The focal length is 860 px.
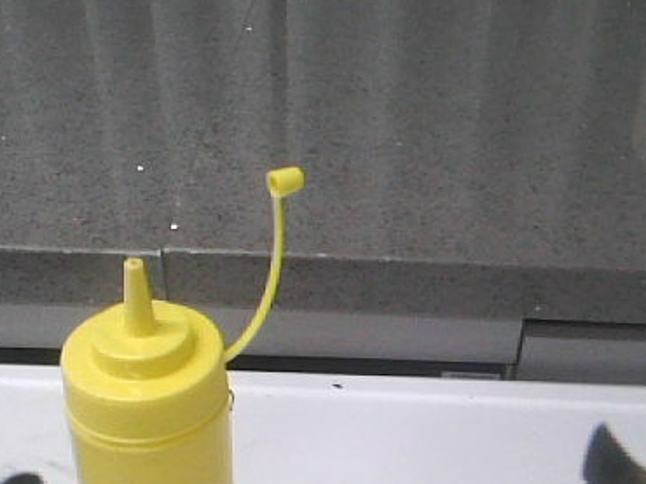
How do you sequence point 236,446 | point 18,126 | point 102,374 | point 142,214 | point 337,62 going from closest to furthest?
1. point 102,374
2. point 236,446
3. point 142,214
4. point 18,126
5. point 337,62

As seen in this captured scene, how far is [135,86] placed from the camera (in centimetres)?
73.4

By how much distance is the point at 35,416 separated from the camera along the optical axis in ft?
1.708

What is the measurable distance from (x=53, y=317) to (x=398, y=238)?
0.736 feet

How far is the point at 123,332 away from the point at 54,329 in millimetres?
257

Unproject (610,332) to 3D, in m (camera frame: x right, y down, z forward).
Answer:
(0.181, 0.058, 0.547)

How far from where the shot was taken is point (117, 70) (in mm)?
761

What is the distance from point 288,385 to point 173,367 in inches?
9.85

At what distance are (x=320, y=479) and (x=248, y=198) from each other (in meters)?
0.192

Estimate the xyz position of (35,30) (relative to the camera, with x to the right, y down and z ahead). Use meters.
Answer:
(-0.279, -0.205, 0.848)

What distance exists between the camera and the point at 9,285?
523mm

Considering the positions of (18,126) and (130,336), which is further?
(18,126)

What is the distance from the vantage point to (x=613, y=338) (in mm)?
548

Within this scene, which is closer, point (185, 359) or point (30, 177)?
point (185, 359)

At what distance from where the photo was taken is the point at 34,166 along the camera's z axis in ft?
1.969

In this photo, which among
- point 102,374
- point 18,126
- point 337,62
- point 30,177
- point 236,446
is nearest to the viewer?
point 102,374

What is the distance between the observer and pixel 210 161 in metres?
0.615

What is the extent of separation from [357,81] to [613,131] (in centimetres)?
21.7

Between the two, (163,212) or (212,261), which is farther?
(163,212)

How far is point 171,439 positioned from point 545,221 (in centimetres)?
32.7

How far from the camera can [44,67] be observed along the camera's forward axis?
2.510ft

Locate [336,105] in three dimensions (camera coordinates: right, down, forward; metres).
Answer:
(0.011, -0.111, 0.709)

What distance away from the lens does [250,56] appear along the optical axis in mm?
801
